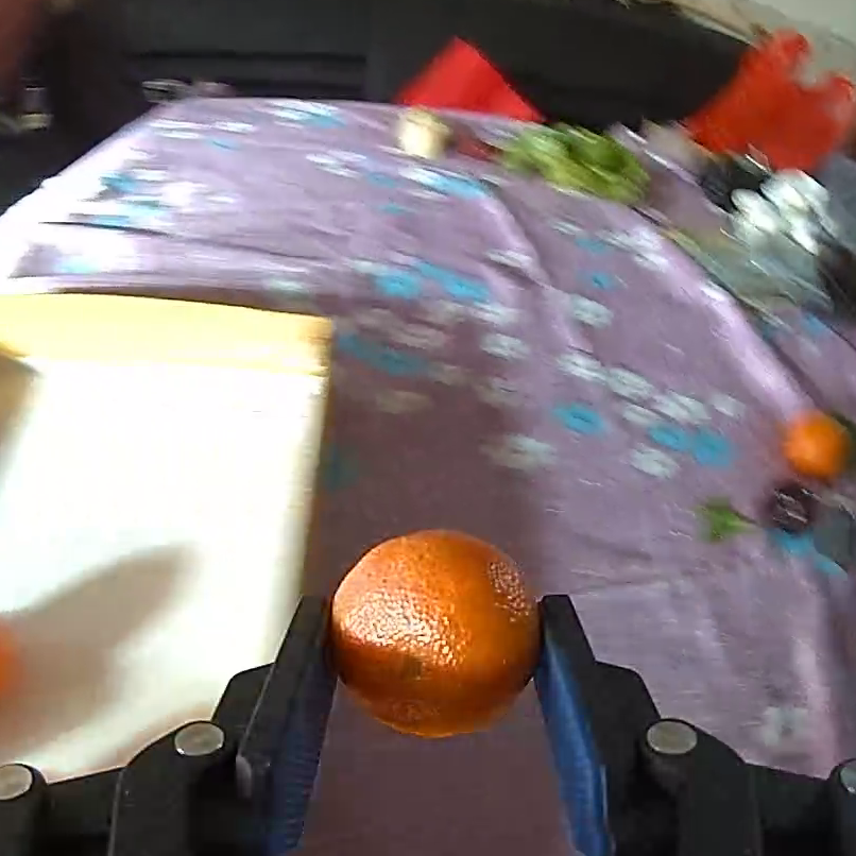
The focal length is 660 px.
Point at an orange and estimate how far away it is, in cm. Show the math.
Pixel: (437, 622)
Endpoints: (333, 645), (538, 622)
Span in pixels = √((538 − 333)² + (645 − 622)²) = 206 px
True span ≈ 3.4 cm
Distance from the camera = focal length × true span ÷ span in pixels = 660 × 3.4 ÷ 206 = 10.9 cm
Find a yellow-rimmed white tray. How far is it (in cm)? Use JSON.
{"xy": [95, 469], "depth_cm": 25.1}
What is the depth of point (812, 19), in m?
1.315
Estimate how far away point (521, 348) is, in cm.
35.3
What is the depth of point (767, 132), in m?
1.035
